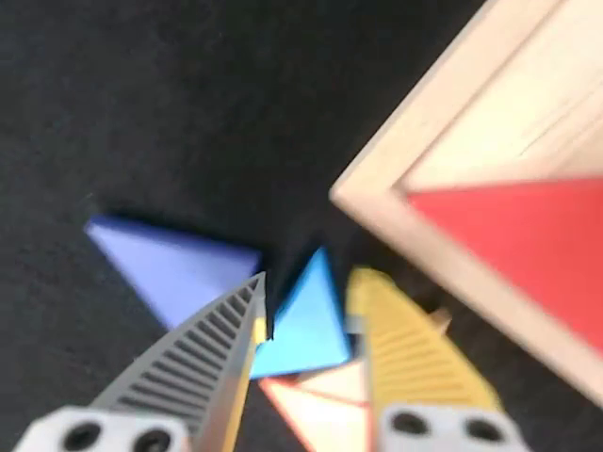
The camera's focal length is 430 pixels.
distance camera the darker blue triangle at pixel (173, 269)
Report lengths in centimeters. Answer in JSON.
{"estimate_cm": 11.9}
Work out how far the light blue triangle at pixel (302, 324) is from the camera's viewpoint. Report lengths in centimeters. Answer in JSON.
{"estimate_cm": 12.4}
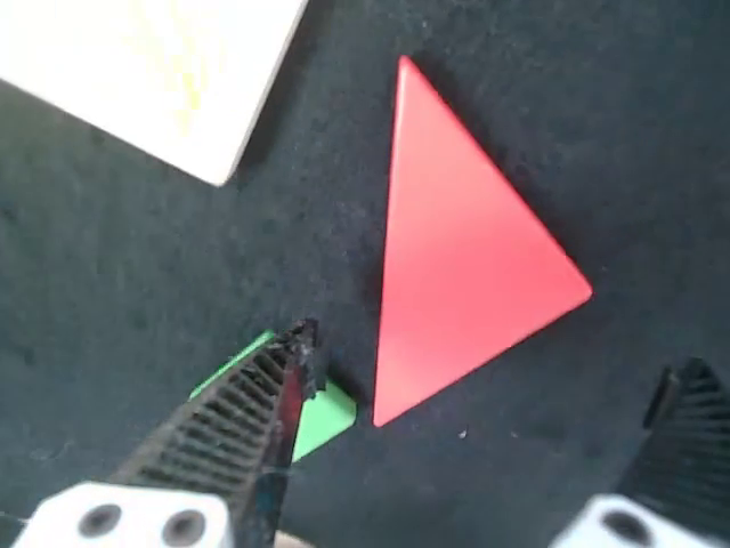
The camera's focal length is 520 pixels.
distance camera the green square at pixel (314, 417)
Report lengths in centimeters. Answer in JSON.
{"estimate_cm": 14.5}
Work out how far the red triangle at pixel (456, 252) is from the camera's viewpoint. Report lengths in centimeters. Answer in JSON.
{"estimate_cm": 11.7}
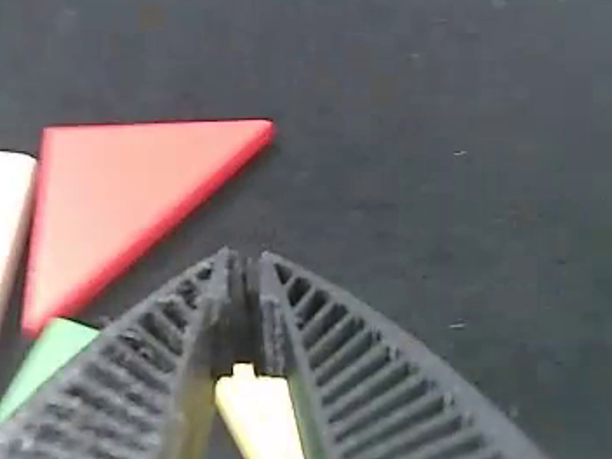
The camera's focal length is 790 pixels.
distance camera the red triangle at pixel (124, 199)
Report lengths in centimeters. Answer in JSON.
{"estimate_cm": 23.0}
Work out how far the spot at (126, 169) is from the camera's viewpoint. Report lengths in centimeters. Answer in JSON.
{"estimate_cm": 23.6}
